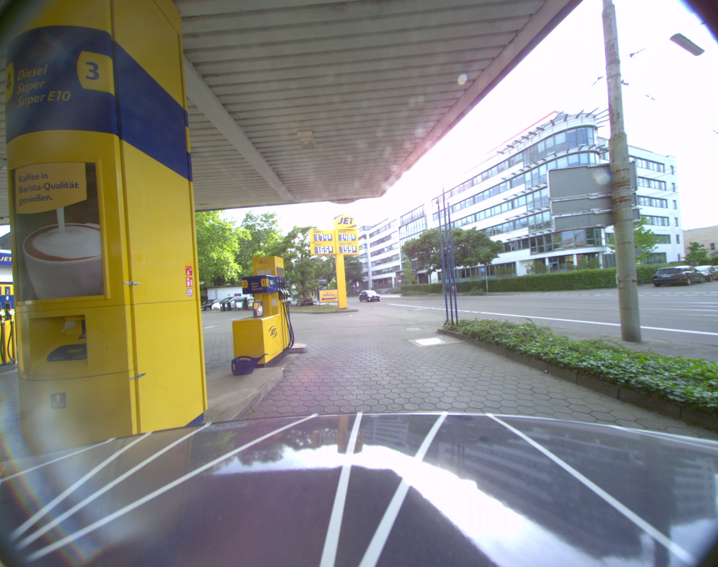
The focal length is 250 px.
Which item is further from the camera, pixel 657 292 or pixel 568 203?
pixel 657 292

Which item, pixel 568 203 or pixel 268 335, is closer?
pixel 268 335

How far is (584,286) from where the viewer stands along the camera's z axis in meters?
24.0

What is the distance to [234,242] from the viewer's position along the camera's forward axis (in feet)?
123

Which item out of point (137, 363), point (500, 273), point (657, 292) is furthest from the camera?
point (500, 273)

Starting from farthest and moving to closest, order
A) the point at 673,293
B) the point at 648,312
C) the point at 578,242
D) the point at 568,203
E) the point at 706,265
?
the point at 706,265 > the point at 578,242 > the point at 673,293 > the point at 648,312 > the point at 568,203

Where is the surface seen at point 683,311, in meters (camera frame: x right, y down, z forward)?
(13.21, 1.03, 10.32)

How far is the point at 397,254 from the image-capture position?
224ft

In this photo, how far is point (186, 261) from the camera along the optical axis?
259 cm

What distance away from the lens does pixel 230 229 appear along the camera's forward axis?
116ft

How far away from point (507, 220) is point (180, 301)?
1744 inches

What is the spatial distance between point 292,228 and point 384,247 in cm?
4995

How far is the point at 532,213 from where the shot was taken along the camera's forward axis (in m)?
34.8

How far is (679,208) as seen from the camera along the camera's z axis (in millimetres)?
45784

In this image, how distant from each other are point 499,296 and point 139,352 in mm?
29849

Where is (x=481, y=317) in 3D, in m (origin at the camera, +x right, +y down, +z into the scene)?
(6.35, 1.62, 13.17)

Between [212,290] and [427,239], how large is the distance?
100 ft

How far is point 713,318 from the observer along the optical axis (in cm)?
876

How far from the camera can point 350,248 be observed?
2120 centimetres

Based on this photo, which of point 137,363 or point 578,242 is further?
point 578,242

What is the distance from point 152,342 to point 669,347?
992 centimetres

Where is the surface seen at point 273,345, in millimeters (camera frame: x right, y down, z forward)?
(-1771, 1209, 5151)

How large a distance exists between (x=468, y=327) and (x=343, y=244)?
590 inches
